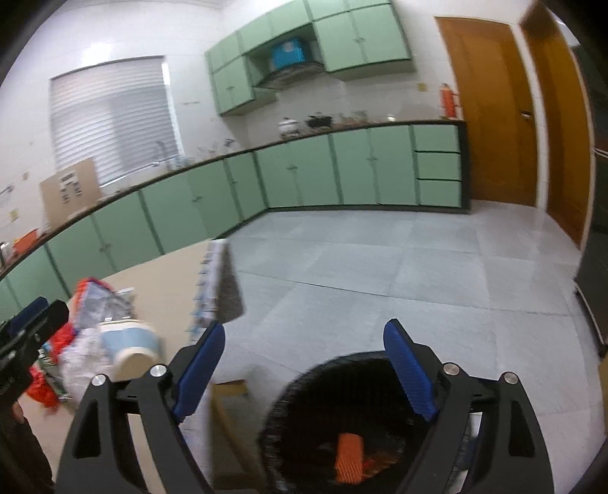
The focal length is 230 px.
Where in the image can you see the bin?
(293,414)

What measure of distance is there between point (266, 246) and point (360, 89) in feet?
6.252

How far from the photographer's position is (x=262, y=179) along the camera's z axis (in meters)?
2.516

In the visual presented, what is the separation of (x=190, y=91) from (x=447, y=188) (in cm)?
293.7

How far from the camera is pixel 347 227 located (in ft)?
5.850

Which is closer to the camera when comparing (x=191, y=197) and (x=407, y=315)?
(x=407, y=315)

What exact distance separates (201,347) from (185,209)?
2.007 meters

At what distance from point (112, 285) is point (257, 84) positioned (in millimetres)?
2514

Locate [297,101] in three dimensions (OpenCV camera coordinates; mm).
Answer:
(-79, -1871, 2316)

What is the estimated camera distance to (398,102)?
1810 mm

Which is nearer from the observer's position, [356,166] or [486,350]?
[486,350]

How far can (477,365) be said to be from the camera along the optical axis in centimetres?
55.5

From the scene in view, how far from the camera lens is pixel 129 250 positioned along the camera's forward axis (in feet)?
4.569

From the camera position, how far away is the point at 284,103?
7.880ft

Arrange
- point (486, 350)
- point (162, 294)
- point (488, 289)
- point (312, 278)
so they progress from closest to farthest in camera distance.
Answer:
point (162, 294) < point (486, 350) < point (488, 289) < point (312, 278)

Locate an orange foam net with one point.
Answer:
(350,462)

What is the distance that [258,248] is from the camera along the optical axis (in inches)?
70.34

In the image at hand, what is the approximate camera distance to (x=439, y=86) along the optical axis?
1.500m

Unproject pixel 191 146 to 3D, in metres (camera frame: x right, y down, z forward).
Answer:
(-1.288, -1.285, 2.223)
